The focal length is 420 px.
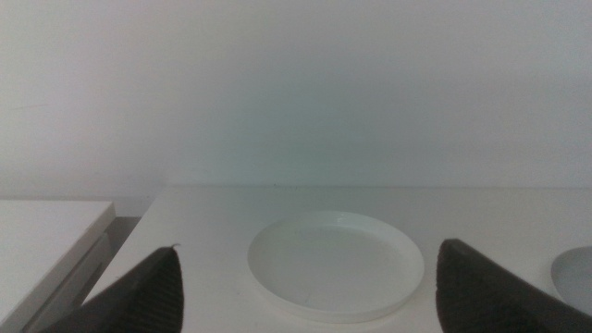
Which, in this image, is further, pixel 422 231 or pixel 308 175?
pixel 308 175

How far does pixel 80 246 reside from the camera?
0.513m

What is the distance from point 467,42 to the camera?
1.891ft

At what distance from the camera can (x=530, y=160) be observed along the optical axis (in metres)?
0.649

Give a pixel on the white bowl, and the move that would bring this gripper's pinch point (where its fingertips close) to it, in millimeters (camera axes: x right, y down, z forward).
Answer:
[337,265], offset (42, 77, 343)

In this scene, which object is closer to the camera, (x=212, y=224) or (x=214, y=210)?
(x=212, y=224)

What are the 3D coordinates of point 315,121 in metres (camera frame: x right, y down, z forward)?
(0.030, -0.067, 0.619)

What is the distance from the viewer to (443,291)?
114 millimetres

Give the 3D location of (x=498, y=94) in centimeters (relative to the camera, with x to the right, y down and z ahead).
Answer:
(29.2, -10.4, 60.7)

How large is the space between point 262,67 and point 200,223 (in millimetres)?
232

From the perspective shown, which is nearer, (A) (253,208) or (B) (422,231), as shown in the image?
(B) (422,231)

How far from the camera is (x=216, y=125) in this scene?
2.041 feet

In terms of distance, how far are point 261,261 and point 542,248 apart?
0.332 metres

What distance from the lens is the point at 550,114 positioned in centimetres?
62.0

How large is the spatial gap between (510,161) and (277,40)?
0.397m

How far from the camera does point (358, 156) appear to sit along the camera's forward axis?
0.641 metres

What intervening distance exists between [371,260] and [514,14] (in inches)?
15.05

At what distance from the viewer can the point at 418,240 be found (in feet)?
1.697
